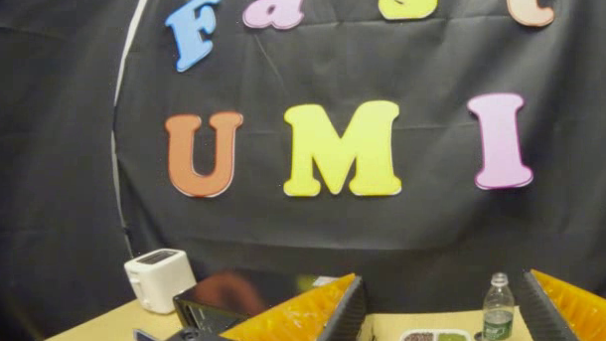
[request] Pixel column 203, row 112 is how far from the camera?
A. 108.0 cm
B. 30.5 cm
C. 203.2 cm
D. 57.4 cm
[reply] A. 108.0 cm
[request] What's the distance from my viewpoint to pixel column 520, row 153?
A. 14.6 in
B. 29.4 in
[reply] B. 29.4 in
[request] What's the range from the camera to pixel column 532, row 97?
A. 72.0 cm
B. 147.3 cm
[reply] A. 72.0 cm
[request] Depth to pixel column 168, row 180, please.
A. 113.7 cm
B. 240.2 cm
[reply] A. 113.7 cm
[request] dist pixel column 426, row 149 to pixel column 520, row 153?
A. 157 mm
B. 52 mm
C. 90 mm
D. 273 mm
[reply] D. 273 mm
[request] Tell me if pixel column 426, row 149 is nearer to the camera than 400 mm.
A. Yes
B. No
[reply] B. No
